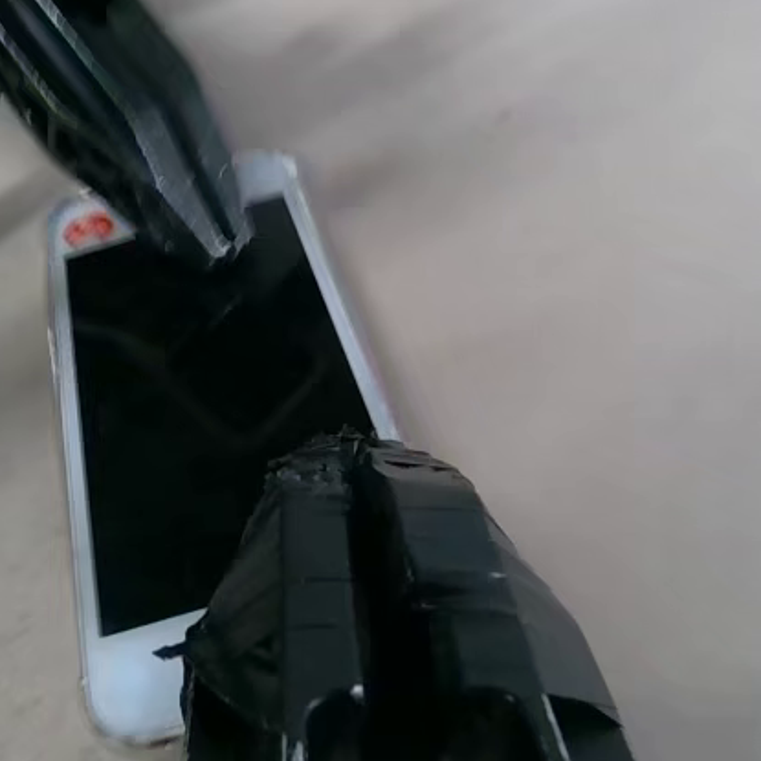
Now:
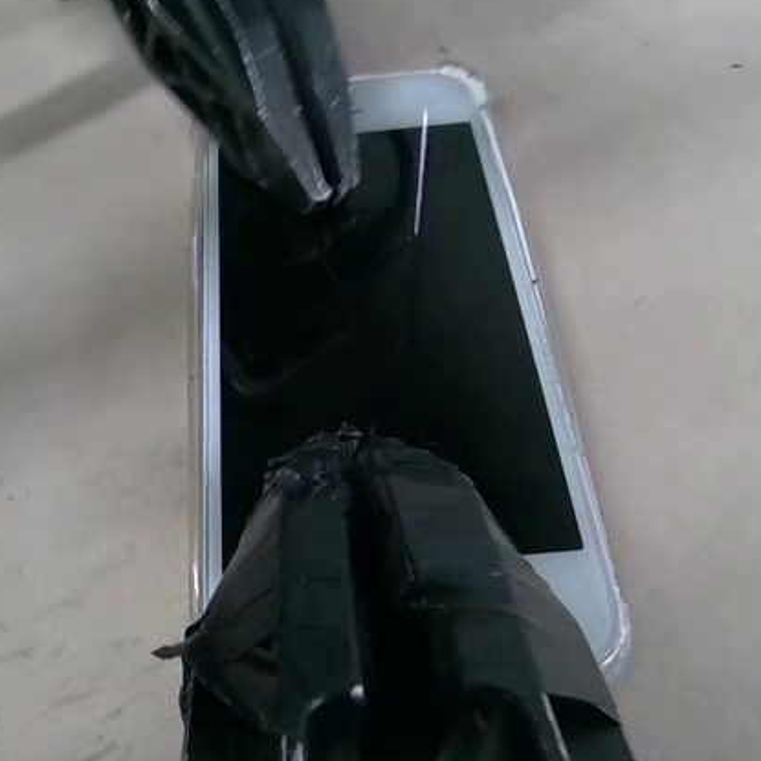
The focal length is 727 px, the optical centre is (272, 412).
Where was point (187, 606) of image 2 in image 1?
[80, 661]
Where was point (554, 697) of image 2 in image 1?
on the gripper
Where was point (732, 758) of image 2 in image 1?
hidden
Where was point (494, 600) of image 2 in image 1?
on the gripper
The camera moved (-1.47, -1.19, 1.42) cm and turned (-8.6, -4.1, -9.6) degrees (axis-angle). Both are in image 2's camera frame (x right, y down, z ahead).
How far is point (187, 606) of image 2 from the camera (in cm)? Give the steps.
Match in image 1: (80, 661)
Lens distortion: small
Corrected for the turn = (80, 661) rotated by (8.6, 4.1, 9.6) degrees = (113, 513)
Shift in y = 513 - 606 = -93 px
Pixels from centre = 513 - 412 = 101 px
Depth = (focal length · move down - pixels from centre · move ahead) / shift = (727 · (-1.19) - 101 · 1.42) / (-93) = (-865.13 - 143.42) / (-93) = -1008.55 / (-93) = 10.8 cm
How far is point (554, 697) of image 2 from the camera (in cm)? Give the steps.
Match in image 1: it moves with the camera, so can't triangulate
Estimated depth ≈ 5.7 cm
